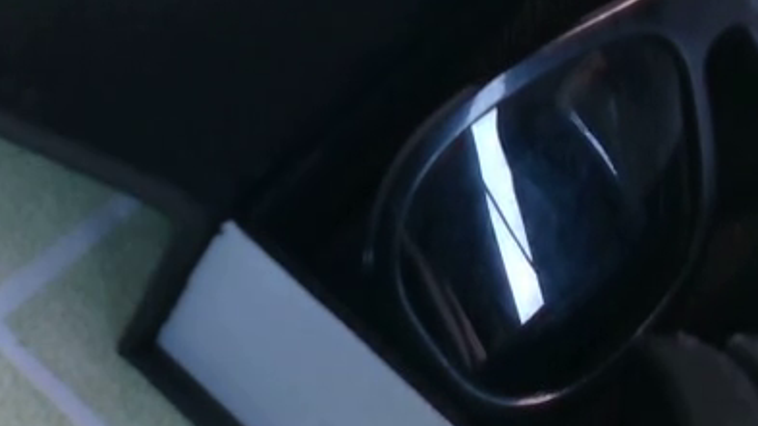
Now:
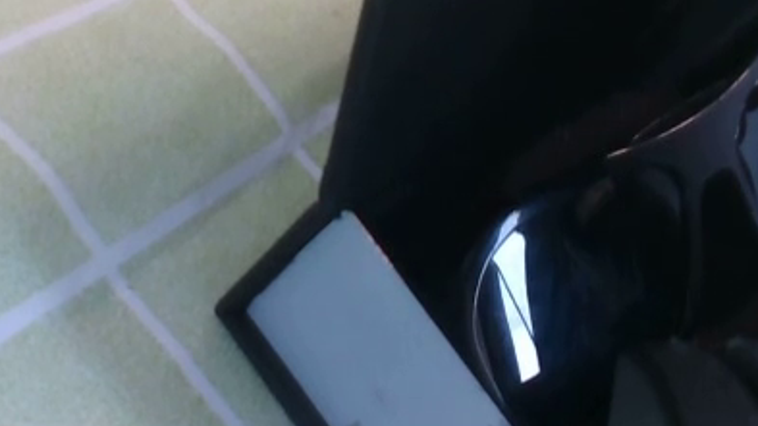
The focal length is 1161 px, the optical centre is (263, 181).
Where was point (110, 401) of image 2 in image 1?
out of view
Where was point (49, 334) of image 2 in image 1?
out of view
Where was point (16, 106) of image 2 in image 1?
out of view
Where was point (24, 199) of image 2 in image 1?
out of view
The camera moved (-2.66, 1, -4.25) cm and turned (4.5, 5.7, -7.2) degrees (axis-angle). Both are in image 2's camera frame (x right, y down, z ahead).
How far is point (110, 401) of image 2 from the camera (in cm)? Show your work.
Match in image 1: out of view, so can't triangulate
Depth by eye ≈ 17.0 cm
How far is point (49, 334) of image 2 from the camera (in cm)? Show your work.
Match in image 1: out of view, so can't triangulate
Depth by eye ≈ 17.0 cm
